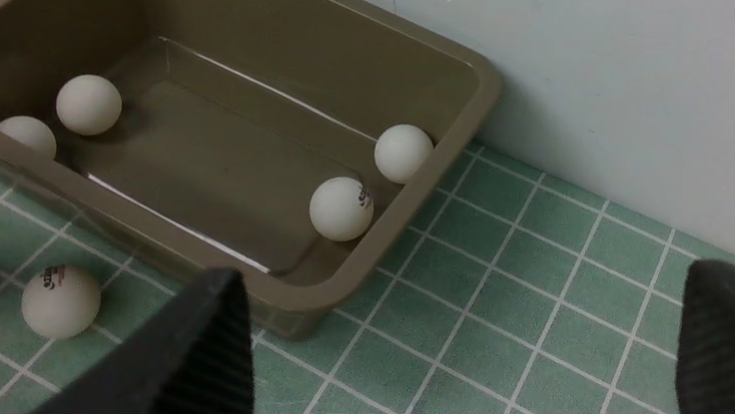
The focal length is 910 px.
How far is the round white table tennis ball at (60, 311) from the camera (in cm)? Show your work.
Physical span ≈ 3.9 cm
Edge pixels: (60, 265), (60, 338)
Span in the image = 338 - 265 = 73 px
Depth = focal length · physical span / span in the image = 910 · 3.9 / 73 = 48.6 cm
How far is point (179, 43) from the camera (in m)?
0.686
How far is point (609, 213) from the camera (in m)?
0.625
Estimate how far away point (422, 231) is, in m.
0.591
